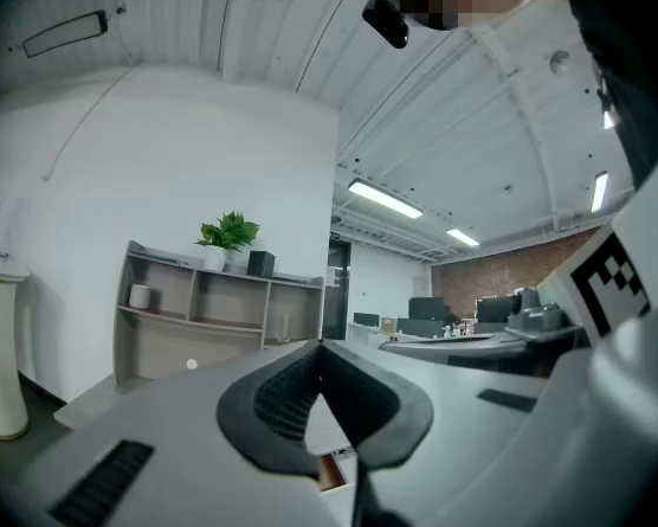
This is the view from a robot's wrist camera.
**Question:** Estimate the real-world distance between the spot at column 335, row 269 and the spot at column 169, row 195. (in m) Tell me briefly.
**Answer:** Looks like 3.52 m.

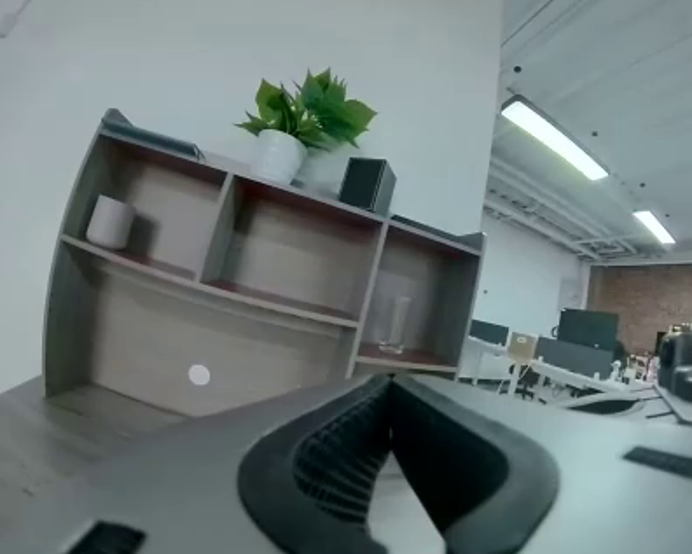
**Question:** Estimate the real-world distance between the spot at column 584, row 289 and the spot at column 512, row 30. (in m) Tell me briefly.
**Answer:** Looks like 5.07 m.

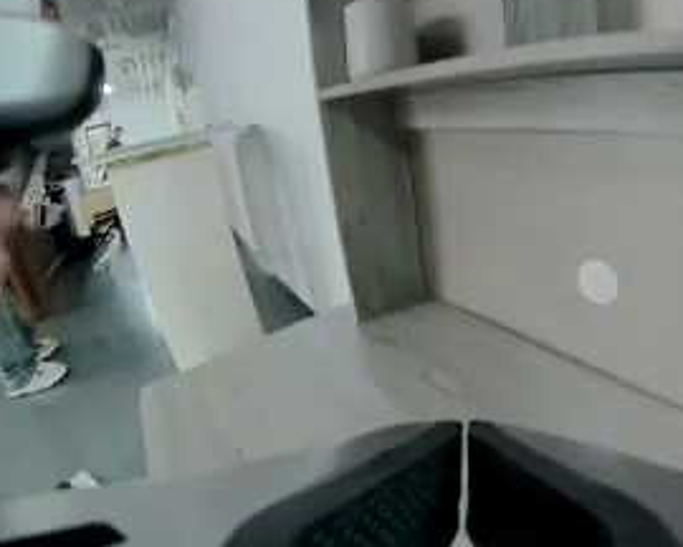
**Question:** Estimate the real-world distance between the spot at column 550, row 112 and the spot at column 674, row 100. (in m) Tell me briefly.
**Answer:** Looks like 0.12 m.

